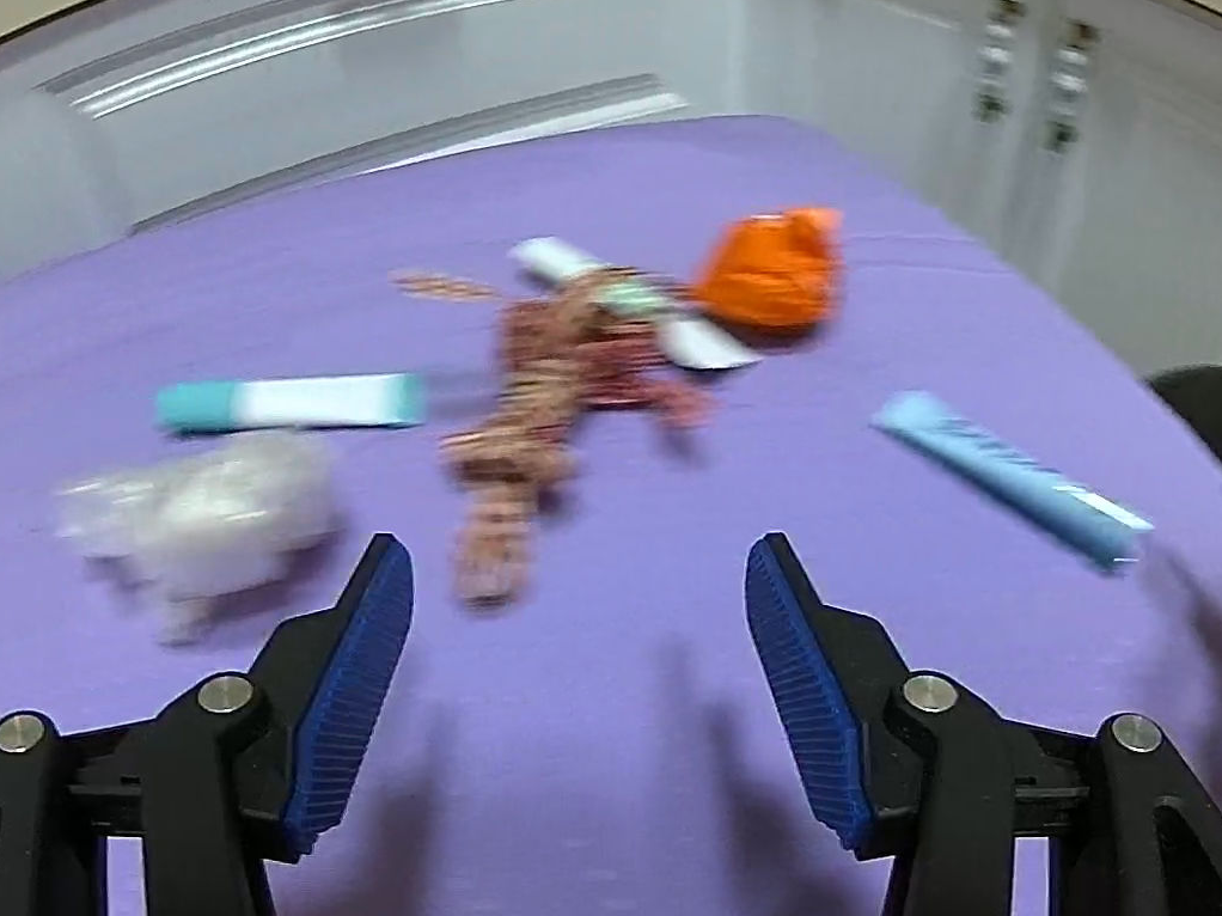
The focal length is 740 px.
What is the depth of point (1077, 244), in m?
0.549
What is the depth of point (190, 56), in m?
0.552
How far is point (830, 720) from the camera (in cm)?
7.6
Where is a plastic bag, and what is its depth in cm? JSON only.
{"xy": [774, 267], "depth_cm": 22.7}
